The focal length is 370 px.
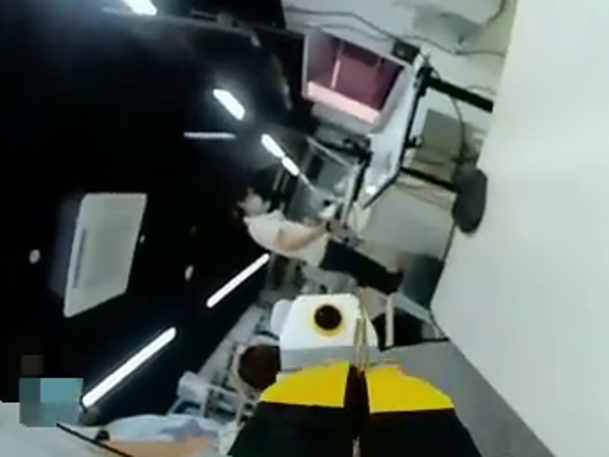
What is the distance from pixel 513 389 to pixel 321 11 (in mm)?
4588

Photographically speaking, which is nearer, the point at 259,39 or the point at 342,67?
the point at 259,39

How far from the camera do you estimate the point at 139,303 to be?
149.49 inches

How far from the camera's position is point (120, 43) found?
210.8 cm

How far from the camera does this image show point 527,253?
1.058ft

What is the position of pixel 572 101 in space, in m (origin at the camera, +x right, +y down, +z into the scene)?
(0.273, -0.127, 0.293)

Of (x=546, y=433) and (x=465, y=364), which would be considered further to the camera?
(x=465, y=364)

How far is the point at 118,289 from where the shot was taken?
298.3 cm

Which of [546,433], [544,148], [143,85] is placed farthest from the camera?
[143,85]

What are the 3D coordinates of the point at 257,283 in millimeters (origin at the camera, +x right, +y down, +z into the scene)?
(-771, 914, 6062)

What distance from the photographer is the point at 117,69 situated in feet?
7.272

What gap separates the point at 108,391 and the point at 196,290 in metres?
2.031

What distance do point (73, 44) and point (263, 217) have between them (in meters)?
1.684

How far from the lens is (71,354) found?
270.1 centimetres

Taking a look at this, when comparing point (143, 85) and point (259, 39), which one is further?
point (143, 85)

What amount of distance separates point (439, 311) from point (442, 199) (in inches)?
53.81

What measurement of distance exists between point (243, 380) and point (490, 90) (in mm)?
1908

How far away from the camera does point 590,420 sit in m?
0.161

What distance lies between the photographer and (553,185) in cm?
30.3

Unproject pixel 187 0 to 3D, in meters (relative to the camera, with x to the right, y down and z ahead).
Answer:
(-1.096, -1.962, 2.724)

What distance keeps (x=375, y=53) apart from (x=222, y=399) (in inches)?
188.92

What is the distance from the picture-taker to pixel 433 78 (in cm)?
82.0

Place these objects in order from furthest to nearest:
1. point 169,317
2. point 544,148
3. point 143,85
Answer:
point 169,317 → point 143,85 → point 544,148
